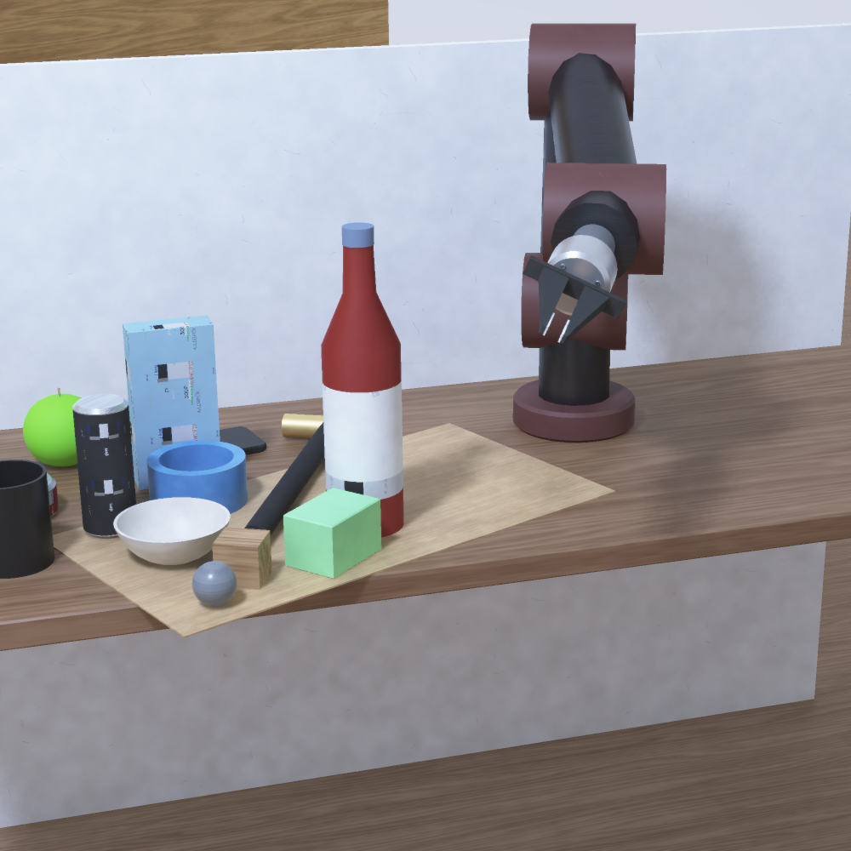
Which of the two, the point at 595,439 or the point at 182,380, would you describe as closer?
the point at 182,380

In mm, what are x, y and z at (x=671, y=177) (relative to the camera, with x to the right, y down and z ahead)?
(327, -329, 2228)

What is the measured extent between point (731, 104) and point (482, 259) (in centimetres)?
39.0

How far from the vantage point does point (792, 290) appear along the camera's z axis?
2.333 metres

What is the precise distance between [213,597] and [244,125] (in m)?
0.777

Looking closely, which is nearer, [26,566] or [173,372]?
[26,566]

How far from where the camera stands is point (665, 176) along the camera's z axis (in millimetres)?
1598

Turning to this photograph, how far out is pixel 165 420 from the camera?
1741 mm

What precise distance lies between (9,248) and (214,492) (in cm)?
53.4

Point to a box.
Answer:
(169,385)

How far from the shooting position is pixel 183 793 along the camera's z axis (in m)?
2.331

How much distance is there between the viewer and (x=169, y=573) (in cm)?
156.0

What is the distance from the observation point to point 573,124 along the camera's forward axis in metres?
1.719

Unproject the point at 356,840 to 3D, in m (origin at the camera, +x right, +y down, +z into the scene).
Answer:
(-0.092, 0.552, 2.233)

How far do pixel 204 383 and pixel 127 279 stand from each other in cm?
38.6

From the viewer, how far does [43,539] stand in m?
1.567

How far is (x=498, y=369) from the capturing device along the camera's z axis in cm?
225.1
